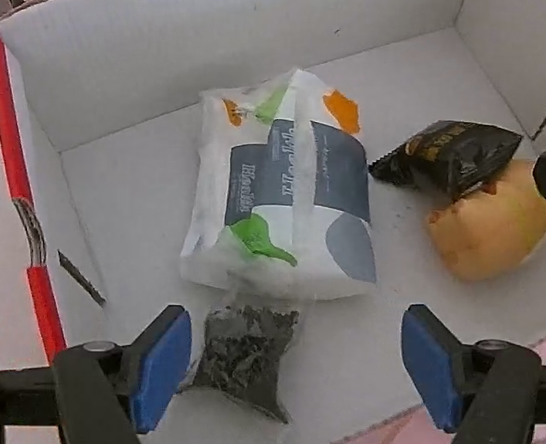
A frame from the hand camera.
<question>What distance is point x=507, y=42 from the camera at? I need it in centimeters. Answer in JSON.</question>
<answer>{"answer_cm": 32.2}</answer>
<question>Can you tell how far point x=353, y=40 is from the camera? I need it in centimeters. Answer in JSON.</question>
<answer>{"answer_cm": 34.9}</answer>
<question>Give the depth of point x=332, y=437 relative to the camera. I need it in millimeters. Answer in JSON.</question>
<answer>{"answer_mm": 269}</answer>
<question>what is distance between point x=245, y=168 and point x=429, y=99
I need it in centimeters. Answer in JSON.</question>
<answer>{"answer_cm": 13.7}</answer>
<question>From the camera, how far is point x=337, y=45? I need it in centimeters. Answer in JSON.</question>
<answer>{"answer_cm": 34.7}</answer>
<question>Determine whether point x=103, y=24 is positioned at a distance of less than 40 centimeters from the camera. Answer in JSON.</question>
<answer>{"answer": true}</answer>
